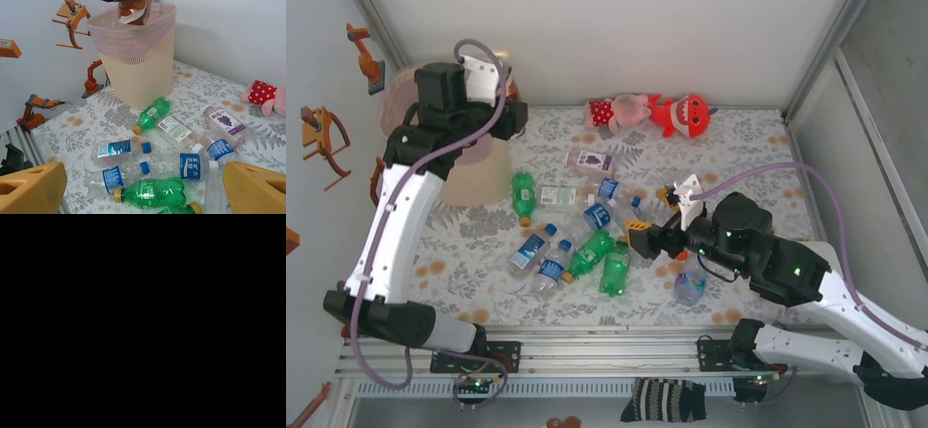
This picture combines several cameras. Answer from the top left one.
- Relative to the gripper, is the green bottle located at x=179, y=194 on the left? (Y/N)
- N
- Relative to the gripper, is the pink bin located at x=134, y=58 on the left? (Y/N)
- Y
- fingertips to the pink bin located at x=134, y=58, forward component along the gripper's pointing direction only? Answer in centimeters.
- 41.9 centimeters
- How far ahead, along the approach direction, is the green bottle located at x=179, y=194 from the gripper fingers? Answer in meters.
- 0.186 meters
